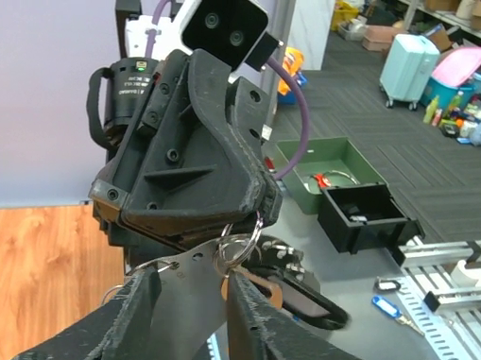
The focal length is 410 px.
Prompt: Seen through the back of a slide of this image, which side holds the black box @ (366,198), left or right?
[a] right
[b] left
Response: [b]

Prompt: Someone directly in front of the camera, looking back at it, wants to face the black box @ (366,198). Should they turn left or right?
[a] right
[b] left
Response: [b]

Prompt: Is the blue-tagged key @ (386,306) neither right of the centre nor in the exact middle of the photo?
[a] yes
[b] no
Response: [b]

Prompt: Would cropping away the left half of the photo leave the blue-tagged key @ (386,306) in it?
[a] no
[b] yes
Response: [b]

